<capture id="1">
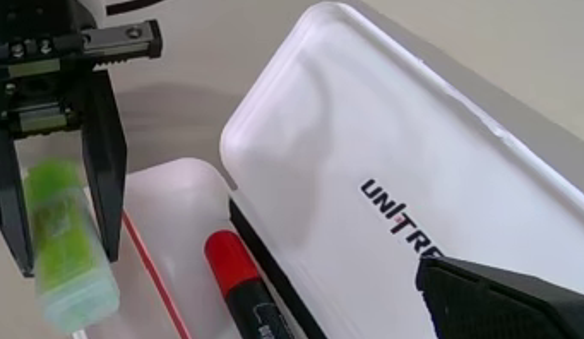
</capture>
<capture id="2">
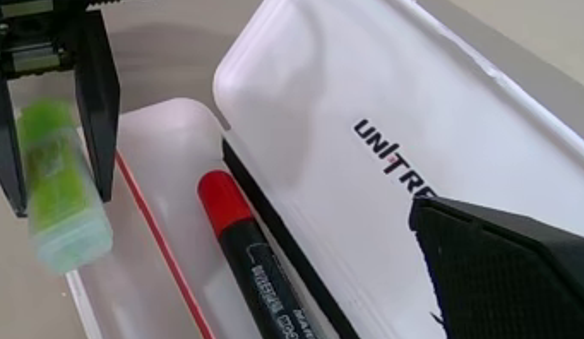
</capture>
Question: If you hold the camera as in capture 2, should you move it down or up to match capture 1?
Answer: up

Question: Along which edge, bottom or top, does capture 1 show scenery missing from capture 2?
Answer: top

